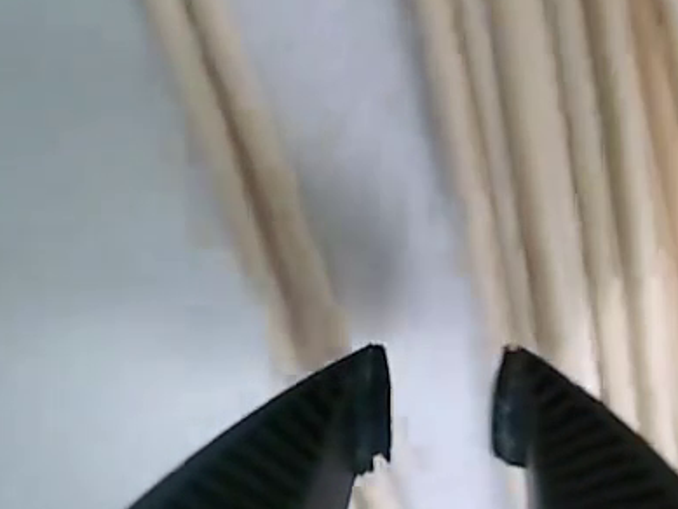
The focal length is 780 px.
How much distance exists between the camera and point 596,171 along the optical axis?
15.9 cm

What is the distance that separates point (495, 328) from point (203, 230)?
62mm

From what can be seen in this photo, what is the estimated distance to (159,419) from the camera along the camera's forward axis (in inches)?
6.77

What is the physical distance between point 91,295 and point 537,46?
0.335ft

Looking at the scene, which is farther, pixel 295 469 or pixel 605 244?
pixel 605 244

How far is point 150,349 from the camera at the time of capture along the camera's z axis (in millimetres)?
169

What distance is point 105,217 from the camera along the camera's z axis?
0.162m

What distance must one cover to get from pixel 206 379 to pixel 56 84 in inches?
2.56

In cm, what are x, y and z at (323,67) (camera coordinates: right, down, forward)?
(-0.3, -3.5, 14.6)

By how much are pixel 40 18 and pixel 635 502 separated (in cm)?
13.0

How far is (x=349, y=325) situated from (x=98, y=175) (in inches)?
2.24

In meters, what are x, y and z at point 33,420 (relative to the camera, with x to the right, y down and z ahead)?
(-0.063, 0.034, 0.171)

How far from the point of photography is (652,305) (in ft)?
0.515

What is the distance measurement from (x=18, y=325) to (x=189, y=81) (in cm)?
6.0

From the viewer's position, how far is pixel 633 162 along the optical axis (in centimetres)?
15.6

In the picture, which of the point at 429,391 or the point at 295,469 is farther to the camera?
the point at 429,391

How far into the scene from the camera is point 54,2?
0.494 feet

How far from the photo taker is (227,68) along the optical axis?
152mm

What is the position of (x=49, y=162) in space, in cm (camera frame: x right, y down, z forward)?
(-5.5, -1.8, 15.8)

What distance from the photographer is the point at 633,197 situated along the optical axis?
0.157 m
